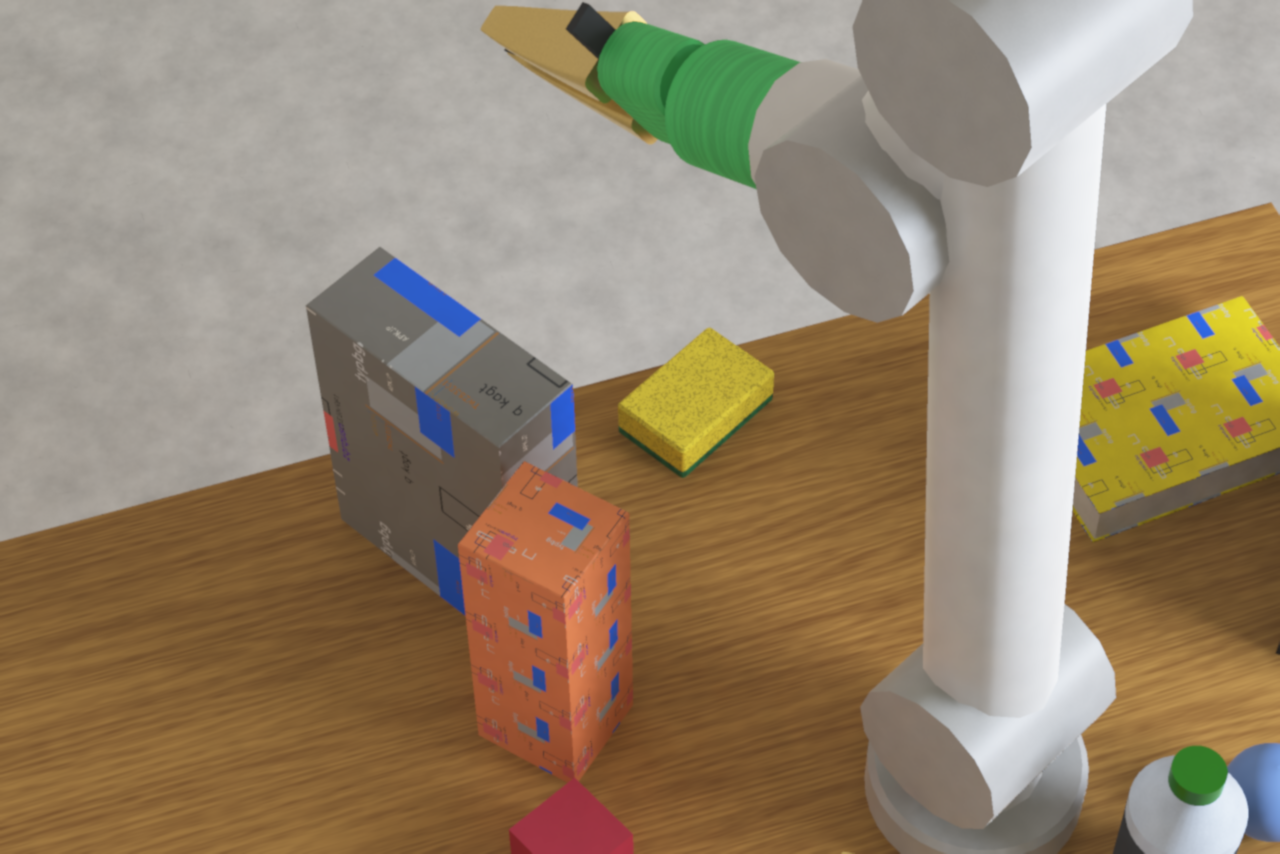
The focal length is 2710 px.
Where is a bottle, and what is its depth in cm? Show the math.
Position in the image: (1184, 807)
Edges: (1127, 799), (1245, 799)
Size in pixels = 1245 − 1127 = 118 px
Actual size ≈ 6.3 cm
Depth = focal length × actual size ÷ size in pixels = 2710 × 6.3 ÷ 118 = 144.7 cm
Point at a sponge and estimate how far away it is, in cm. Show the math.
Position in the image: (695, 402)
Edges: (642, 449), (749, 354)
Size in pixels = √((749 − 642)² + (449 − 354)²) = 143 px
Actual size ≈ 9.4 cm
Depth = focal length × actual size ÷ size in pixels = 2710 × 9.4 ÷ 143 = 178.1 cm
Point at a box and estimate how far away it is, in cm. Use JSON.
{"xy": [428, 414], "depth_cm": 152.1}
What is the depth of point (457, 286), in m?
2.864
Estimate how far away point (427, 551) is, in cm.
164.8
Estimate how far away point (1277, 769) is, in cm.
153.5
